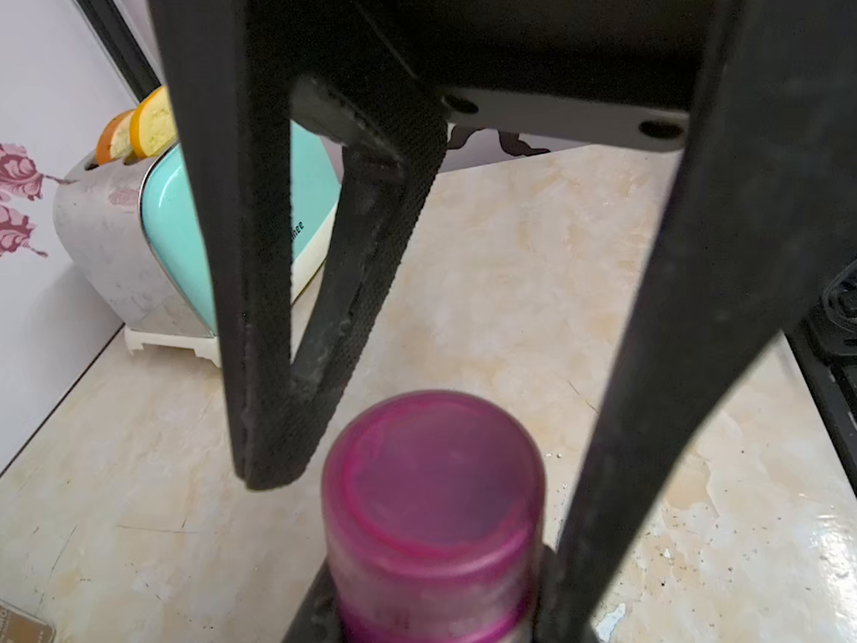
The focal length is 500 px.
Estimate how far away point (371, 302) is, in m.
0.104
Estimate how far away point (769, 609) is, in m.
0.250
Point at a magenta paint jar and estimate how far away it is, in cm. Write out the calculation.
Location: (432, 483)
Edges: (328, 556), (537, 570)
Size in the image = √((537 - 328)² + (570 - 556)²) = 209 px
Real size ≈ 2.9 cm
Distance = focal length · real size / size in the image = 500 · 2.9 / 209 = 6.9 cm
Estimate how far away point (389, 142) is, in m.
0.097
